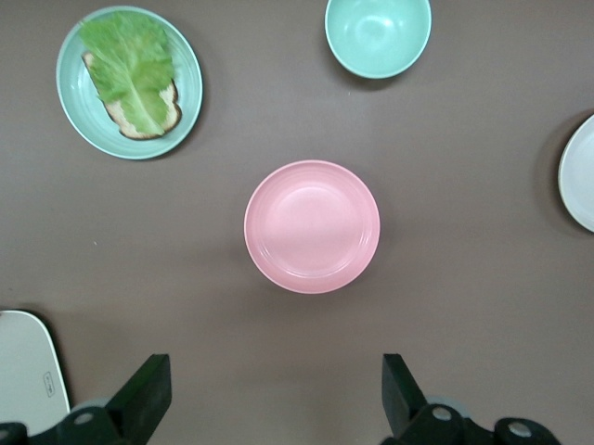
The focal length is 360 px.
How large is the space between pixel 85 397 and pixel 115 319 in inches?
6.01

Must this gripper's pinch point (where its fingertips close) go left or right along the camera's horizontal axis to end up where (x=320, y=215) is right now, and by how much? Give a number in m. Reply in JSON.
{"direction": "right", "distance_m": 0.042}

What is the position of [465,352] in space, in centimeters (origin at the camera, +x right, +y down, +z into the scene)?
(27.1, 20.7, 58.5)

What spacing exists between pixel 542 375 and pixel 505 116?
42.7 cm

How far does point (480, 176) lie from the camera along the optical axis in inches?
21.13

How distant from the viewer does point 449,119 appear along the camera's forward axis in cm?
52.2

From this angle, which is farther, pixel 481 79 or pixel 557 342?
pixel 557 342

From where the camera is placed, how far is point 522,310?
1.879 feet

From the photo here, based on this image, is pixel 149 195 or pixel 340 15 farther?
pixel 149 195

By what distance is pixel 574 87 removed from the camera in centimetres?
51.5

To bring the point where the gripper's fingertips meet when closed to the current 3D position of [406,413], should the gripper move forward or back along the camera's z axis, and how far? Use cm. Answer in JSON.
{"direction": "back", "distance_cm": 4.9}

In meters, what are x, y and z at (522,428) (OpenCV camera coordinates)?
(0.059, 0.053, 0.094)

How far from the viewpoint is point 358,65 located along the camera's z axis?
0.494 m

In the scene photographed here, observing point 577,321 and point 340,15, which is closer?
point 340,15

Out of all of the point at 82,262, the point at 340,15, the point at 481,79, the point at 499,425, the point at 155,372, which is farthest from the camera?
the point at 82,262

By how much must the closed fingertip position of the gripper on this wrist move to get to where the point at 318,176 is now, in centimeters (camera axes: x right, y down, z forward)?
(3.8, -13.5, 36.3)

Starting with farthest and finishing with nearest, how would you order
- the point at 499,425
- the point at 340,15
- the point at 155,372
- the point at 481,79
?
the point at 481,79 > the point at 340,15 > the point at 155,372 > the point at 499,425

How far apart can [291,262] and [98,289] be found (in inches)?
12.20

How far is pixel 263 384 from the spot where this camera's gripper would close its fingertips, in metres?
0.477

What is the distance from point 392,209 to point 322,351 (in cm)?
25.6

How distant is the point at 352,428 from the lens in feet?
1.999

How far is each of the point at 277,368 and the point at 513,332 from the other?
0.390m

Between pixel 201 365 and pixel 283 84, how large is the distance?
0.460 metres

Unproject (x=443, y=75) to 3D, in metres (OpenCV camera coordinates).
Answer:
(0.205, -0.217, 0.512)

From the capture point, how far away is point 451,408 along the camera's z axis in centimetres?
10.5

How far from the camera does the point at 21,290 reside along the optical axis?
0.566 meters

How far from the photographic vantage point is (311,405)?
0.602 m
